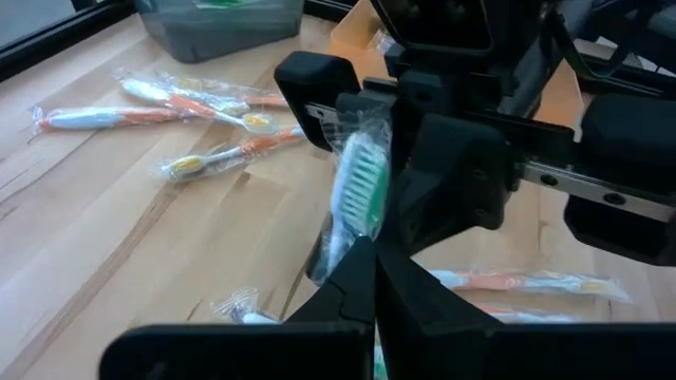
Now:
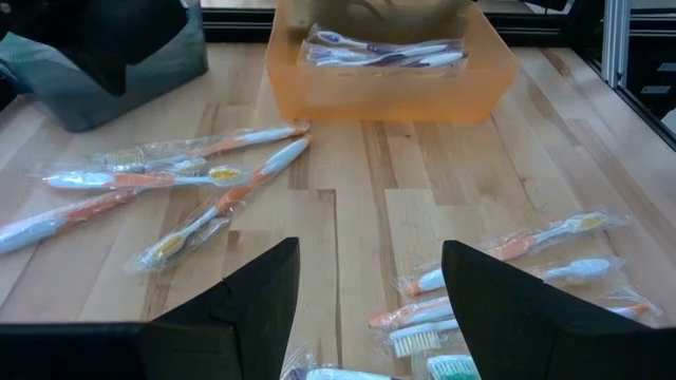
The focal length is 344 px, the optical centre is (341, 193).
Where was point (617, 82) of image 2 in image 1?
out of view
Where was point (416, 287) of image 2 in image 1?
hidden
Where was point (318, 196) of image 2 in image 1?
[332, 170]
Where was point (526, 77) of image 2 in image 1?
hidden
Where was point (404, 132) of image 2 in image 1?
hidden
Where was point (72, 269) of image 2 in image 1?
[111, 157]
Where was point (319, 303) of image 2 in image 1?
[289, 257]
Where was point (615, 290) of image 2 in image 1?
hidden
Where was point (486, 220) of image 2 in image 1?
[483, 246]
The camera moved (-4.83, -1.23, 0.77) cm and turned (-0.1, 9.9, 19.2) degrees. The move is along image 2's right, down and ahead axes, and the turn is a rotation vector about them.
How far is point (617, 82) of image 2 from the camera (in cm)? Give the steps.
Match in image 1: out of view, so can't triangulate
Depth ≈ 43.8 cm
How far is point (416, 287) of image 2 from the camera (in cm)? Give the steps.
Match in image 1: hidden, so can't triangulate
Depth ≈ 24.5 cm
